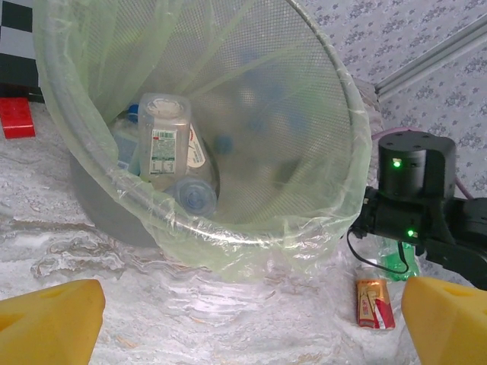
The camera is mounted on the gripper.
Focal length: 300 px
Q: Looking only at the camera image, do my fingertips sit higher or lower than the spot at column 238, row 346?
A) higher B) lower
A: A)
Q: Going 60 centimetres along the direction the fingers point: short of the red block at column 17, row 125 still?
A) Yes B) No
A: B)
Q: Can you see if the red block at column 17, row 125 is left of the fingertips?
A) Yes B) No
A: A)
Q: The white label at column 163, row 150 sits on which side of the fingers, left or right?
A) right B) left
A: B)
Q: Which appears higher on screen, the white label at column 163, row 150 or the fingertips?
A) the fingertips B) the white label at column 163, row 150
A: B)
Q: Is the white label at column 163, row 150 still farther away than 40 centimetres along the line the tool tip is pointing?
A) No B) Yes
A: A)
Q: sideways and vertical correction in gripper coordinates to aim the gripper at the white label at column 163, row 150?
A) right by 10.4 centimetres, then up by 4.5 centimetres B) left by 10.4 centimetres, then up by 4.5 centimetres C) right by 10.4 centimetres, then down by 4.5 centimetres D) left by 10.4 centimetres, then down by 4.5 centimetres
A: D)
